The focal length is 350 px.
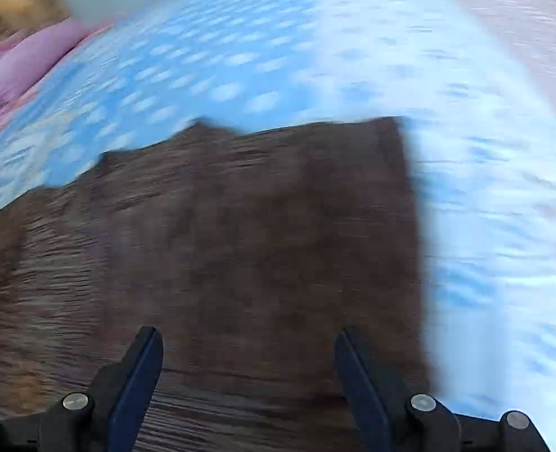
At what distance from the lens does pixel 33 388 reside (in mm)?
182

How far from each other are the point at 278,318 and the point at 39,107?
2.331 feet

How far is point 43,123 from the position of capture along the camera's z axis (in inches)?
19.54

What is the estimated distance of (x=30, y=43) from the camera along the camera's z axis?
850mm

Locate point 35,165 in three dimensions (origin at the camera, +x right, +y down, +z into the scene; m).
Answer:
(-0.342, -0.092, 0.399)

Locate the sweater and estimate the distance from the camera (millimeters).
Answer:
(215, 250), 210 millimeters

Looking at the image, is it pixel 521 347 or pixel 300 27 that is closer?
pixel 521 347

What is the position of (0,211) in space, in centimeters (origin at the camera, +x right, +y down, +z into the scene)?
(-36.2, -2.5, 34.6)

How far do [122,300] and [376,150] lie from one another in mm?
194

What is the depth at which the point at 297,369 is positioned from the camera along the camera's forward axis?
0.506 ft

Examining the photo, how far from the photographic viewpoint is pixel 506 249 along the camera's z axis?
0.171 m

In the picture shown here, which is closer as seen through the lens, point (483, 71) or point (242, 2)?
point (483, 71)

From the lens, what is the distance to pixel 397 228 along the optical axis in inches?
7.39

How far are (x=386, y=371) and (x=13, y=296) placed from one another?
1.046 feet

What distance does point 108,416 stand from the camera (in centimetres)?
6.2

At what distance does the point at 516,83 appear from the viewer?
25.8 centimetres

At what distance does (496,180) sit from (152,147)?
0.998ft

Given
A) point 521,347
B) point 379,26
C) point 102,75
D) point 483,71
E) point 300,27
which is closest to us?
point 521,347
